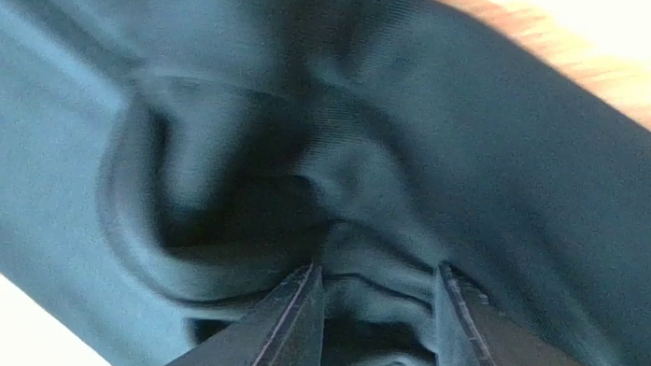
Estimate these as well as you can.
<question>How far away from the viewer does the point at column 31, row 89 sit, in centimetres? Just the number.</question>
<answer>18.7</answer>
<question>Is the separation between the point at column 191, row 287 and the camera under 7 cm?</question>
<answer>no</answer>
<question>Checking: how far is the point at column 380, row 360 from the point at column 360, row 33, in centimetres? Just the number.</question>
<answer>8.6</answer>
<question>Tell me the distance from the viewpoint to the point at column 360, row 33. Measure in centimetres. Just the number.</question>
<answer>12.5</answer>
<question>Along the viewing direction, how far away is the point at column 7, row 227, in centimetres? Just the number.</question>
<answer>23.4</answer>
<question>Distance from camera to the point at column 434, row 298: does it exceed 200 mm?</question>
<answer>no</answer>
